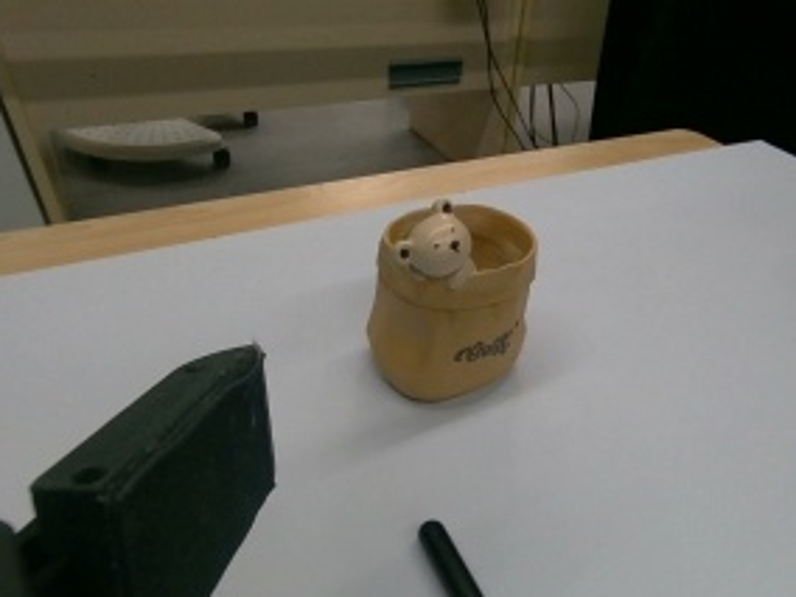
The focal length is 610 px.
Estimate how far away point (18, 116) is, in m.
1.170
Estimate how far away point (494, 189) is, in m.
0.527
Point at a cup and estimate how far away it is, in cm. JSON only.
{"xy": [452, 320], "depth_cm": 28.7}
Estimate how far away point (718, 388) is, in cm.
35.1
